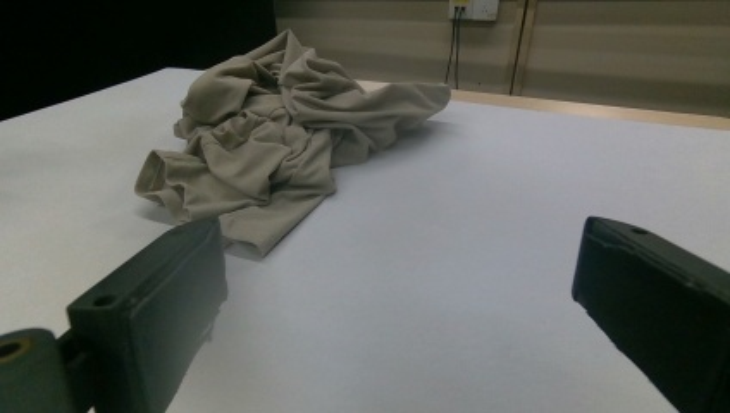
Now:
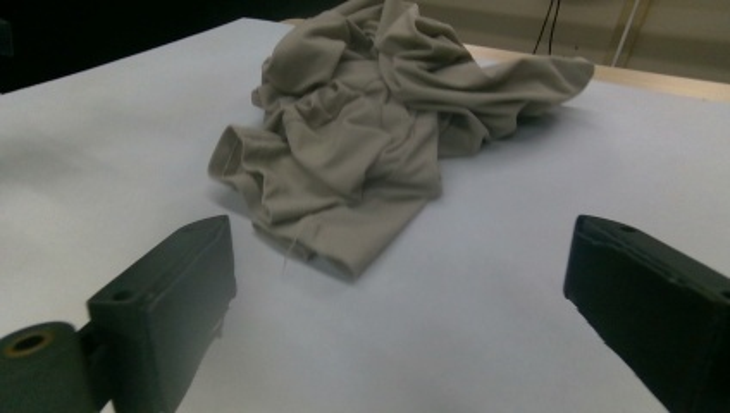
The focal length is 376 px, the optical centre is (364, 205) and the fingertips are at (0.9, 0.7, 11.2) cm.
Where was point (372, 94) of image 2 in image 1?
[276, 119]
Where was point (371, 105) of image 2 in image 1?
[274, 127]
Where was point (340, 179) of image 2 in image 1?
[249, 184]
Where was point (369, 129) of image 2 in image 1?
[272, 145]
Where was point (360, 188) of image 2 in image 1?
[268, 191]
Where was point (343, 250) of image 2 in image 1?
[252, 236]
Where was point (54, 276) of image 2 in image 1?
out of view
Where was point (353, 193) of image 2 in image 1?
[261, 195]
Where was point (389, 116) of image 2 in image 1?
[291, 134]
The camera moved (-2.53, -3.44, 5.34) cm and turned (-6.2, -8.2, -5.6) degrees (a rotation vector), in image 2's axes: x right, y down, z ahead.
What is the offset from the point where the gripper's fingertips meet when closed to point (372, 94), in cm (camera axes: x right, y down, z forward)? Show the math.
In image 1: (276, 119)
Lens distortion: small
With the camera's turn undone = (276, 119) rotated by (6.2, 8.2, 5.6) degrees = (340, 72)
Disparity in x = 340 - 372 = -32 px
Pixels from centre = 340 - 364 = -24 px
Depth = (focal length * move right - pixels from centre * move ahead) / disparity = (376 * (-2.53) - (-24) * 5.34) / (-32) = (-951.28 - (-128.16)) / (-32) = -823.12 / (-32) = 25.7 cm
Right of the camera = (x - centre x) * depth / focal length = (372 - 364) * 25.7 / 376 = 0.5 cm
Down from the camera = (y - centre y) * depth / focal length = (94 - 205) * 25.7 / 376 = -7.6 cm
Offset = (right, down, depth) - fingertips = (0.5, -7.6, 25.7) - (0.9, 0.7, 11.2) = (-0.4, -8.3, 14.5) cm
Would the fingertips close on that exact spot? no
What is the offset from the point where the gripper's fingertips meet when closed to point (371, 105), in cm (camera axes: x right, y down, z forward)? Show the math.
In image 1: (274, 127)
Lens distortion: small
With the camera's turn undone = (274, 127) rotated by (6.2, 8.2, 5.6) degrees = (338, 80)
Disparity in x = 338 - 371 = -33 px
Pixels from centre = 338 - 364 = -26 px
Depth = (focal length * move right - pixels from centre * move ahead) / disparity = (376 * (-2.53) - (-26) * 5.34) / (-33) = (-951.28 - (-138.84)) / (-33) = -812.44 / (-33) = 24.6 cm
Right of the camera = (x - centre x) * depth / focal length = (371 - 364) * 24.6 / 376 = 0.5 cm
Down from the camera = (y - centre y) * depth / focal length = (105 - 205) * 24.6 / 376 = -6.5 cm
Offset = (right, down, depth) - fingertips = (0.5, -6.5, 24.6) - (0.9, 0.7, 11.2) = (-0.4, -7.2, 13.4) cm
Would the fingertips close on that exact spot? no
